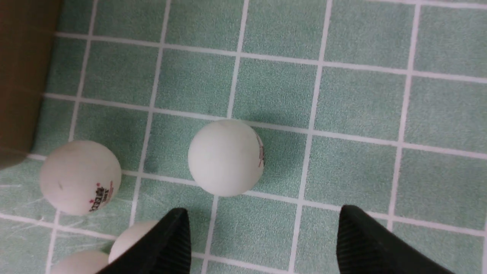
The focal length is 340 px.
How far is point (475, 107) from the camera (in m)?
0.18
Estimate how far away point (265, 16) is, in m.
0.20
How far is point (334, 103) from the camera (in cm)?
19.3
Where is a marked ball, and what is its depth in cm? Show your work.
Position in the image: (80, 176)
Edge pixels: (56, 149), (104, 205)
Span in the image = √((104 - 56)² + (205 - 149)²) = 74 px
Actual span ≈ 3.8 cm
Depth = focal length × actual span / span in the image = 340 × 3.8 / 74 = 17.5 cm
